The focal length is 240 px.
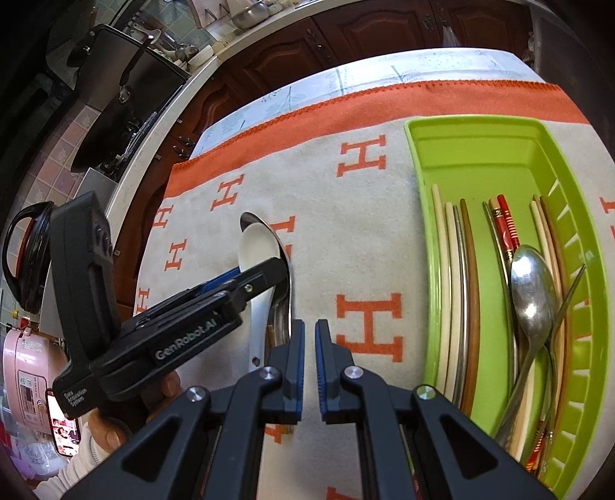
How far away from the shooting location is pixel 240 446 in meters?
0.045

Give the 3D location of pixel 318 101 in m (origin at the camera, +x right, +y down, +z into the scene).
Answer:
(0.013, -0.222, 0.264)

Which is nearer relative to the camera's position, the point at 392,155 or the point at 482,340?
the point at 482,340

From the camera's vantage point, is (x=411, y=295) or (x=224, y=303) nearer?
(x=224, y=303)

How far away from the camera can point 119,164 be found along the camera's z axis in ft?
1.300

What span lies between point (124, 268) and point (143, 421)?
375mm

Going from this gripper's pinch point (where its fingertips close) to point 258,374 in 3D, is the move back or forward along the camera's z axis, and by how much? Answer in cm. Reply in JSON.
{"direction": "back", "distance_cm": 5.3}

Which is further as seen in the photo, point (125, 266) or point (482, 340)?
point (125, 266)

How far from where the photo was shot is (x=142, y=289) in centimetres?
31.0

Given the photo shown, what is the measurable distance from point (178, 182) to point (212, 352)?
0.313 meters

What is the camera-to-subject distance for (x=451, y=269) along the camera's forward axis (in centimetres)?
12.4

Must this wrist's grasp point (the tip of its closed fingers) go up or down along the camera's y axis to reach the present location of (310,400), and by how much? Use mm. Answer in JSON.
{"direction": "down", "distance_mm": 56}

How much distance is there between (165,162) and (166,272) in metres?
0.311

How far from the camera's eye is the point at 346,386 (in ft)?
0.238

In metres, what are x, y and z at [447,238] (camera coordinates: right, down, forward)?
(0.090, -0.017, 0.132)

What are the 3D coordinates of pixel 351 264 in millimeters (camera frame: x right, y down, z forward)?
(30, -1, 163)

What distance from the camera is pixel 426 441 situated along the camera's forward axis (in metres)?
0.044

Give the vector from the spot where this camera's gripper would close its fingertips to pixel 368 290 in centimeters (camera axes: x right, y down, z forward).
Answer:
(3.8, -2.0, 2.2)

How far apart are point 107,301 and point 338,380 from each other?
126mm

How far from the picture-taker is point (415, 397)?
0.060 m

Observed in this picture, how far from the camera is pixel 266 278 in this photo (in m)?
0.155

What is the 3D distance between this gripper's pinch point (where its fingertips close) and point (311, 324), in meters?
0.034

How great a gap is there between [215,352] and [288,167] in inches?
7.76

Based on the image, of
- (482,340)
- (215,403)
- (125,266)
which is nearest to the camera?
(215,403)

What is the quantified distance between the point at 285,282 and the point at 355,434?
12.0cm

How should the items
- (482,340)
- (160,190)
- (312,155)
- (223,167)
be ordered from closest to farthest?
(482,340), (312,155), (223,167), (160,190)

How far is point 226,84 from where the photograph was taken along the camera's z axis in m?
0.576
